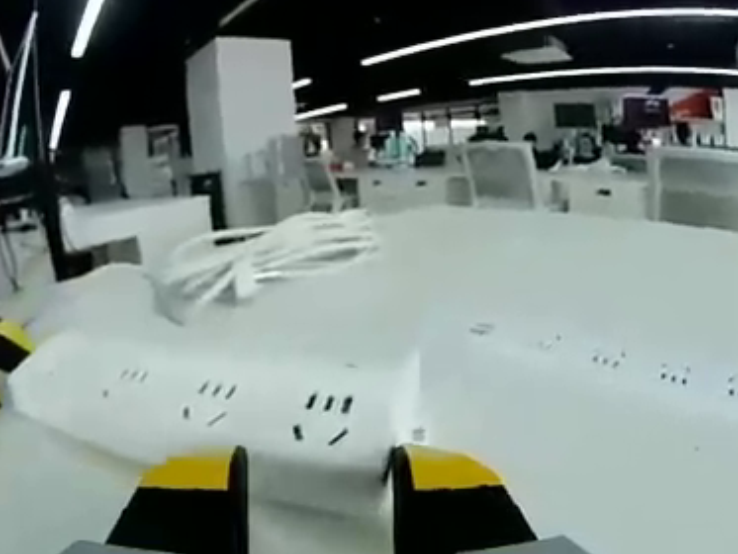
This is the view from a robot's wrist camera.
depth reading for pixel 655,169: 99.7 cm
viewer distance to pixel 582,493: 12.0 cm
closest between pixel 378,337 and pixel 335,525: Pixel 335,525
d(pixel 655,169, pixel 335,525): 129.6 cm
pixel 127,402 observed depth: 15.1 cm
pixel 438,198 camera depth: 252.2 cm
